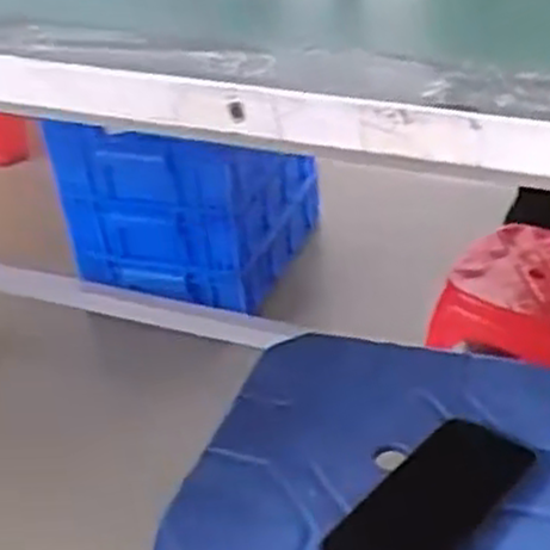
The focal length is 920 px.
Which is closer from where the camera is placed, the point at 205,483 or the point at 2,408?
the point at 205,483

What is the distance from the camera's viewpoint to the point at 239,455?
2.187 ft

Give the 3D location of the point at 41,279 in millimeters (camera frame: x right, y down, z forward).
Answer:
(-355, 11, 1458)

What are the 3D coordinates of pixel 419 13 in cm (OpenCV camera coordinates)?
(10.2, -18.1, 66.2)

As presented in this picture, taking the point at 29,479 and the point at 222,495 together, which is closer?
the point at 222,495

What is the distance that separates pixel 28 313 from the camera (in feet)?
5.014

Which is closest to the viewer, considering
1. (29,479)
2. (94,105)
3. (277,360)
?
(94,105)

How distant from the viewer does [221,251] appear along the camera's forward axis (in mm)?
1460

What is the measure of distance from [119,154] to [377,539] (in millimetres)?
962

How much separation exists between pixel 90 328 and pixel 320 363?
84.8 cm

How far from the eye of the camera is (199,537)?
60.1cm

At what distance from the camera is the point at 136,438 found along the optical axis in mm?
1543

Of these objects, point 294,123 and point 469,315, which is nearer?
point 294,123

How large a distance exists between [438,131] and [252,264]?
111.0 centimetres

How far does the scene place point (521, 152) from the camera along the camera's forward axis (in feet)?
1.086

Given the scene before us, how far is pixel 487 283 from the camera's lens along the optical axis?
1204 millimetres

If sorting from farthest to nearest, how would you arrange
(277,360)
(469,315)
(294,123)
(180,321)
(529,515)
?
(180,321), (469,315), (277,360), (529,515), (294,123)

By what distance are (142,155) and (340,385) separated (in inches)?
30.53

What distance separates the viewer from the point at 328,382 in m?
0.727

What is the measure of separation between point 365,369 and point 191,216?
2.493 feet

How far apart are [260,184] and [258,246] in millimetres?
96

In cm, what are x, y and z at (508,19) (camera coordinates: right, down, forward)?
(16.2, -17.5, 65.1)

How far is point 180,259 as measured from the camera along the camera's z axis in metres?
1.502
